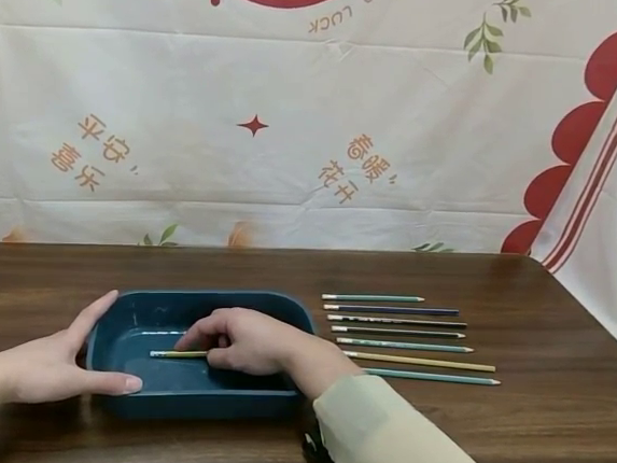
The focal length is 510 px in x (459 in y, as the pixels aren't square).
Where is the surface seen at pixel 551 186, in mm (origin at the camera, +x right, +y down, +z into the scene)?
(375, -78, 868)

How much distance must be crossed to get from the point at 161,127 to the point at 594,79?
59.7 centimetres

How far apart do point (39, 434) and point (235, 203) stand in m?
0.432

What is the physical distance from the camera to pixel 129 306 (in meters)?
0.574

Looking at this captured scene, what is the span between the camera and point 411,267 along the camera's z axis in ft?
2.781

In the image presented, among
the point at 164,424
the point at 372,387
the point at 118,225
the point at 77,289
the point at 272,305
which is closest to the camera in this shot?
the point at 372,387

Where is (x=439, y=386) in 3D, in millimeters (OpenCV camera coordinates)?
(150, 201, 629)

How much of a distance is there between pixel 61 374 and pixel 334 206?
1.621ft

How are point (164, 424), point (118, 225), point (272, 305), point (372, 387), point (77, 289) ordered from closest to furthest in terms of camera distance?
point (372, 387) < point (164, 424) < point (272, 305) < point (77, 289) < point (118, 225)

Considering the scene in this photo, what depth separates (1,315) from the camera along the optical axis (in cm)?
60.1

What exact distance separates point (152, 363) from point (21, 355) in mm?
165

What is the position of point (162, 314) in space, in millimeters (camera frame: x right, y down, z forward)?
(-177, 113, 606)

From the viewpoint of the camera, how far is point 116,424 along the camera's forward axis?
1.641 feet

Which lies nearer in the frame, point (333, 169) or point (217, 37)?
point (217, 37)

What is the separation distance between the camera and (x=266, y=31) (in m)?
0.628

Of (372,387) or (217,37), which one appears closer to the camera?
(372,387)

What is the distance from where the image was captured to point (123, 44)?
589mm

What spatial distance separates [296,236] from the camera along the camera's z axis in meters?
0.830

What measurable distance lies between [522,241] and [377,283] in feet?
0.994

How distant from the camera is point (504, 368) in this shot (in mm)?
670

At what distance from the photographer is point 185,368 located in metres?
0.577

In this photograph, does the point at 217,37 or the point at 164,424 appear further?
the point at 217,37

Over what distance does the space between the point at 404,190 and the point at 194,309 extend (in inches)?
15.35
